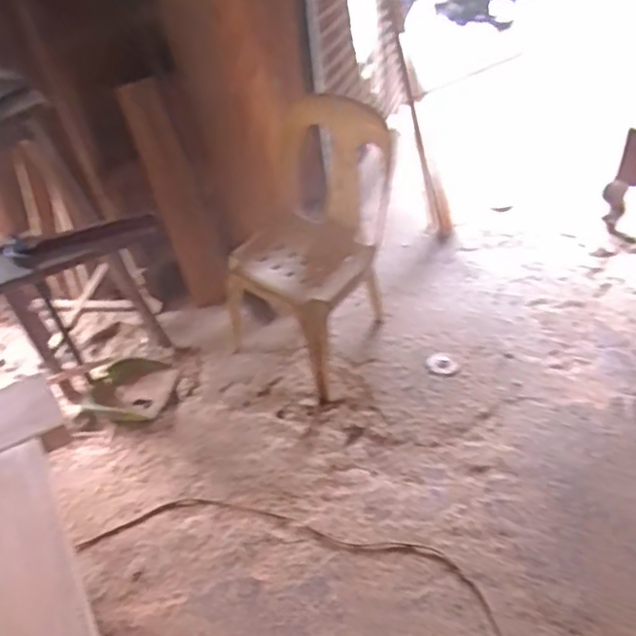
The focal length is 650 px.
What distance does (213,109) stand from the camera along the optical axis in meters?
2.373

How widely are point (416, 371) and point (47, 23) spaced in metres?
1.450

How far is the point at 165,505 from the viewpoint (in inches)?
67.08

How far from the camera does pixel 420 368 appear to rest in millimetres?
2005

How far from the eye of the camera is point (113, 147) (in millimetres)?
2111

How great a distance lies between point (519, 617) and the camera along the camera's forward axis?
1.379 m

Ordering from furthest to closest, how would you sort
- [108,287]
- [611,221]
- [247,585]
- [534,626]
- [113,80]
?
[611,221]
[108,287]
[113,80]
[247,585]
[534,626]

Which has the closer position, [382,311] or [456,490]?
[456,490]

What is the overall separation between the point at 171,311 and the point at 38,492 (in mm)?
1434

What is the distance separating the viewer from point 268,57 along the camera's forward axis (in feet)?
7.415

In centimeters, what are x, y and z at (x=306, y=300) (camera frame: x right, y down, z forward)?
(-3.0, -4.5, 173.1)

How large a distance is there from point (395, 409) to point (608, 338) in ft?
2.382

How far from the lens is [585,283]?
2.252 metres

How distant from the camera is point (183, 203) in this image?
87.95 inches

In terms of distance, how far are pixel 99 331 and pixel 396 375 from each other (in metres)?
1.049

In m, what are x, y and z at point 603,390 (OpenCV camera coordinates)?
(0.819, 0.208, 1.865)

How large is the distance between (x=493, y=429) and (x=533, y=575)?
442mm

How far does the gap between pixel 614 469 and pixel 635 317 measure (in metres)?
0.664

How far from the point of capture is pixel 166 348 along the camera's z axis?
2.155m

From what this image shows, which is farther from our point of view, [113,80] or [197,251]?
[197,251]

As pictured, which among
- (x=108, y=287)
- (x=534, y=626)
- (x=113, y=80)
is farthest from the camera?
(x=108, y=287)

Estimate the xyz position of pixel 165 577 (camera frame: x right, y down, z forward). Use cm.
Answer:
(-36.6, 62.2, 156.2)

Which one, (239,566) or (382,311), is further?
(382,311)
